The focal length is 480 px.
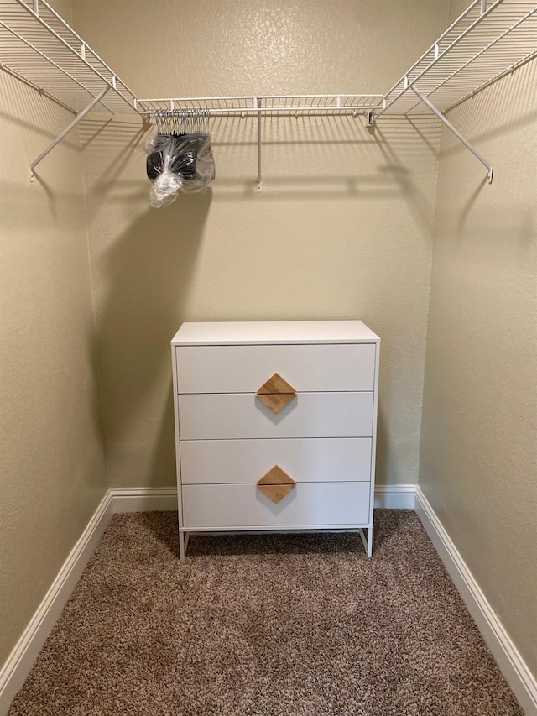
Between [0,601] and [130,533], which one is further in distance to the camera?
[130,533]

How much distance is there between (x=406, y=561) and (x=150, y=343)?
4.40 ft

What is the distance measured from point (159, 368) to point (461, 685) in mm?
1514

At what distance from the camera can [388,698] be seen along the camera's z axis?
129 cm

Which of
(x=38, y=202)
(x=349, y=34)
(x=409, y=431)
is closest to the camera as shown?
(x=38, y=202)

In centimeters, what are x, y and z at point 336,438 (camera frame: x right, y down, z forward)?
(25, 29, 175)

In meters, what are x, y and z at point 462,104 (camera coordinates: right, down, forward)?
(0.67, -0.88, 1.66)

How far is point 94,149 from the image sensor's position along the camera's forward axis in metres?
1.87

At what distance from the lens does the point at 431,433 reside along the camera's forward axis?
6.57ft

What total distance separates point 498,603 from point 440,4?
80.9 inches

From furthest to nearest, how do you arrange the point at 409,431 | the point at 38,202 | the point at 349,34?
the point at 409,431 > the point at 349,34 > the point at 38,202

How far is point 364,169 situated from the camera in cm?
190

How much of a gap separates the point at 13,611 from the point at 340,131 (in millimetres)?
1936

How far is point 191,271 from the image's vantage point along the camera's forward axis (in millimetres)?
1970

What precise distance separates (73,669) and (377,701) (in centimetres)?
86

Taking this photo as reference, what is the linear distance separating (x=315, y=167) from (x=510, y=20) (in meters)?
0.80

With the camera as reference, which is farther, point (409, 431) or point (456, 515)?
point (409, 431)

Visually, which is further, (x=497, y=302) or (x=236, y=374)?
(x=236, y=374)

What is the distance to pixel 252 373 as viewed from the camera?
5.52 ft

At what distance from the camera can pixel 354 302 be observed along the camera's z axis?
2.01 metres

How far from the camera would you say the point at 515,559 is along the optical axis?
1.32 m

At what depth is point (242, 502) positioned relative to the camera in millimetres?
1794

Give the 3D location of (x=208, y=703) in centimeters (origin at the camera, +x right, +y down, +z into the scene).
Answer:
(-16, 93, 129)
